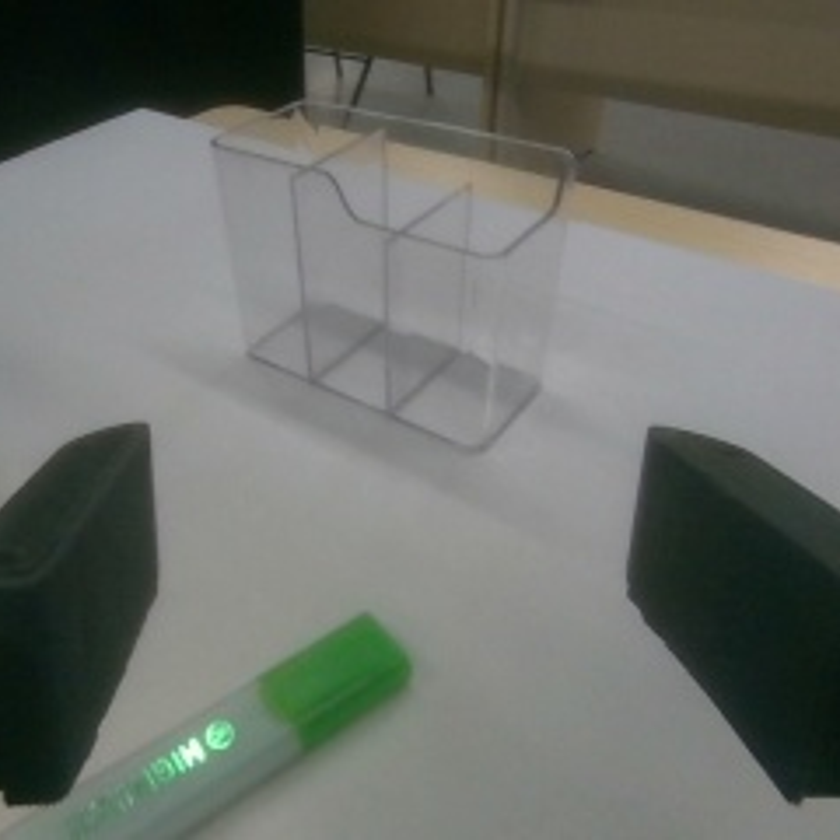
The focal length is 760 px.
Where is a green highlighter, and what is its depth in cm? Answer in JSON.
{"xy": [152, 796], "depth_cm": 19.0}
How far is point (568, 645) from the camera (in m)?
0.23
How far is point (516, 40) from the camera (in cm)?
170.7
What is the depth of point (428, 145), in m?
0.30
